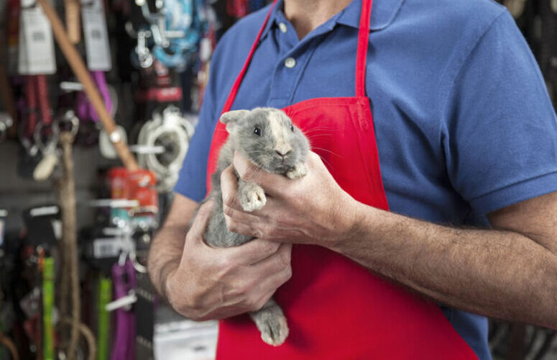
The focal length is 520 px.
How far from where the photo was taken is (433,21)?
3.54 feet

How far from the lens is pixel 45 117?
2.55 metres

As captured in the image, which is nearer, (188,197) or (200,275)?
(200,275)

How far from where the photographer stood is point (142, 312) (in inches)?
105

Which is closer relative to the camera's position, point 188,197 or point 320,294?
point 320,294

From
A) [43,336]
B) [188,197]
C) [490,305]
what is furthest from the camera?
[43,336]

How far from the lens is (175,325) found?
310cm

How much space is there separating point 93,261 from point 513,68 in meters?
2.39

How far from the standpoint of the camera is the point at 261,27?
4.52 ft

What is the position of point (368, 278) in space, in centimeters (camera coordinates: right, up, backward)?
(18, -20, -106)

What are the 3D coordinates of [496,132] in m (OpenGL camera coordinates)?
(0.40, 0.09, -0.96)

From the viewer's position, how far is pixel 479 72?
0.98 meters

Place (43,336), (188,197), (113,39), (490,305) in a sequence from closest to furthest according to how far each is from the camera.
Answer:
(490,305) → (188,197) → (43,336) → (113,39)

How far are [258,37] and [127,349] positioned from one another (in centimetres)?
205

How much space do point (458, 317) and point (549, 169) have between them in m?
0.37

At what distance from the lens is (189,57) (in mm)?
2947

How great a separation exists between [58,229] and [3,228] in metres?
0.32

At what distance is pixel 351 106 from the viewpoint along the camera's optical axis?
1.07 m

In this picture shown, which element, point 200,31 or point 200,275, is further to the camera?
point 200,31

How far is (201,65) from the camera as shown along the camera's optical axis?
308cm

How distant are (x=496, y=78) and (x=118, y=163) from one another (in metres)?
2.72

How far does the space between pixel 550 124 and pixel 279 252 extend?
0.56 meters

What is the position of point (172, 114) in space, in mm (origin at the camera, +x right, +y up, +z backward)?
(-596, 367, -2959)
